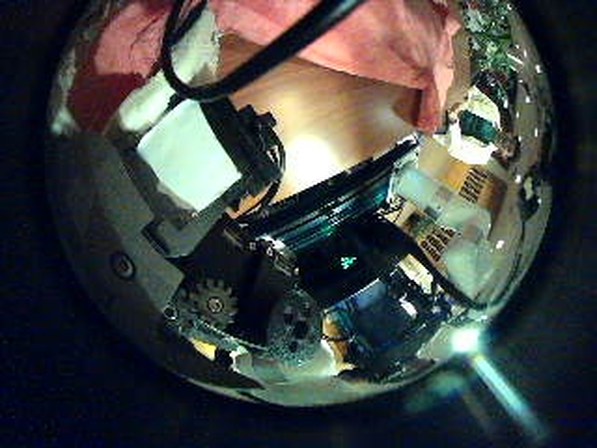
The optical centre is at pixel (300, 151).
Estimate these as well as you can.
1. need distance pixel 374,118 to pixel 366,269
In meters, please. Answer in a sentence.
The distance of pixel 374,118 from pixel 366,269 is about 0.391 m.
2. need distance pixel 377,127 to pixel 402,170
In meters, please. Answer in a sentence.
The distance of pixel 377,127 from pixel 402,170 is about 0.258 m.
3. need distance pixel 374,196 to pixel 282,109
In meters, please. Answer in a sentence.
The distance of pixel 374,196 from pixel 282,109 is about 0.363 m.
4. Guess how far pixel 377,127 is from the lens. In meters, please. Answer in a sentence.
The z-distance from the camera to pixel 377,127 is 0.173 m.
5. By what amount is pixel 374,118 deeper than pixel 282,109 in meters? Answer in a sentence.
The offset in depth of pixel 374,118 relative to pixel 282,109 is 0.043 m.
